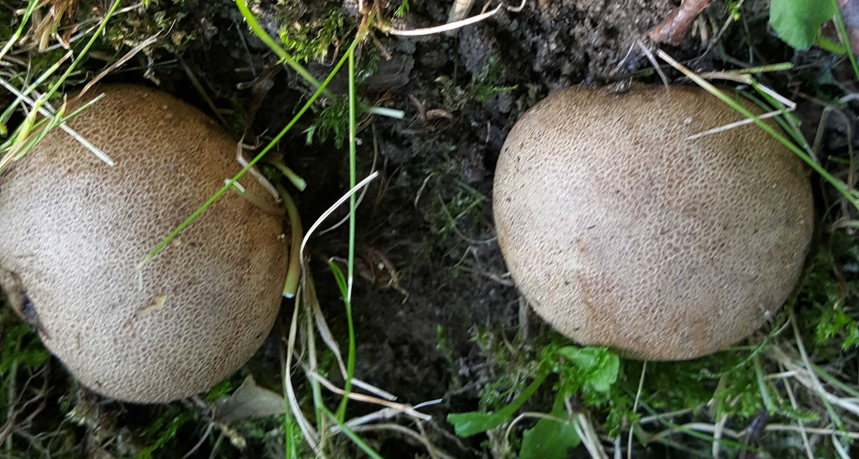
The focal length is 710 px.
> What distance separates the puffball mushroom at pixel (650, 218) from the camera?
14.1cm
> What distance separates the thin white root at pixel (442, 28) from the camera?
14.5cm
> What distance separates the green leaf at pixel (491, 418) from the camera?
16.9cm
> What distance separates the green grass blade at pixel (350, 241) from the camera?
14.6cm
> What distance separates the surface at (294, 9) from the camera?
14.8cm
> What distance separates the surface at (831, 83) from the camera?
15.9cm
